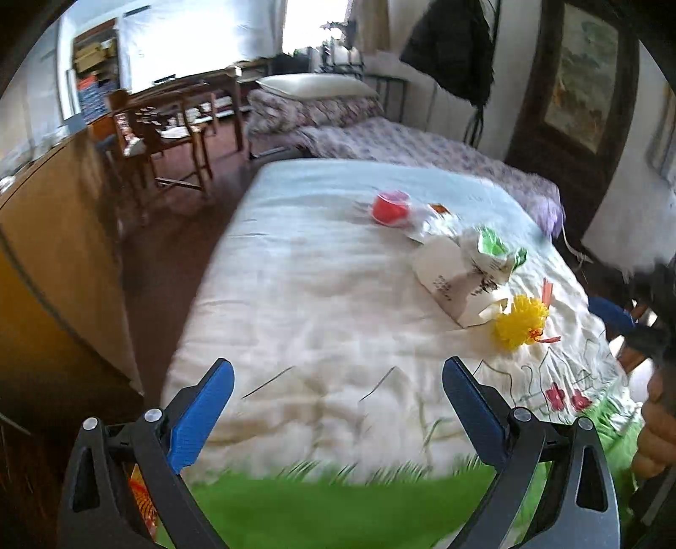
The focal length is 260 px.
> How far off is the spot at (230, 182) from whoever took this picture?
The distance between the lens and the spot at (230, 182) is 1431 millimetres.
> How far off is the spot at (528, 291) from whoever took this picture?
The distance between the lens and the spot at (528, 291) is 247 millimetres.
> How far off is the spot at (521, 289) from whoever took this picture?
The distance between the lens and the spot at (521, 289) is 249 millimetres.
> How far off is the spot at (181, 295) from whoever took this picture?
The distance between the lens and the spot at (181, 295) is 851 millimetres.
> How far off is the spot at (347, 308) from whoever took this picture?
The distance between the lens and the spot at (347, 308) is 220 millimetres.
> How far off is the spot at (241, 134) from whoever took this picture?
The distance between the lens and the spot at (241, 134) is 1732 millimetres.
